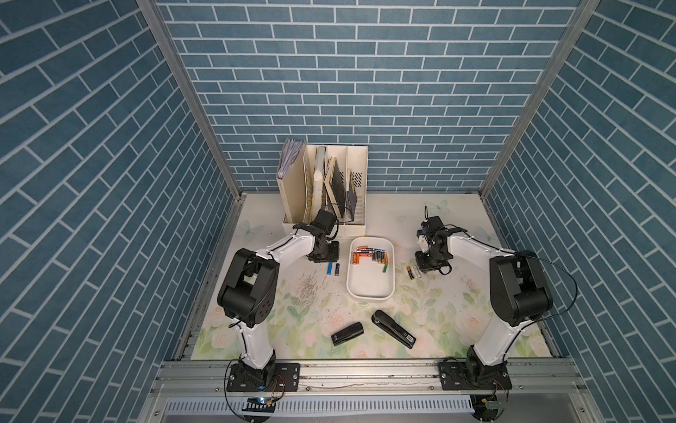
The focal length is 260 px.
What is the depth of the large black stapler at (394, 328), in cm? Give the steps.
Opposite edges: (372, 313), (415, 344)
Physical size: about 15.7 cm
Size in the image = sqrt((415 - 372)^2 + (344 - 313)^2) = 53 px
Depth = focal length * physical size / size in the image = 260 * 15.7 / 53 = 77.0 cm
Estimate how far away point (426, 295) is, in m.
0.92
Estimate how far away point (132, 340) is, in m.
0.67
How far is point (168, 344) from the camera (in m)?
0.81
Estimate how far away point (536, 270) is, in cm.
51.4
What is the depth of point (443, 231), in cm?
72.9
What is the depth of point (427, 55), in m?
0.82
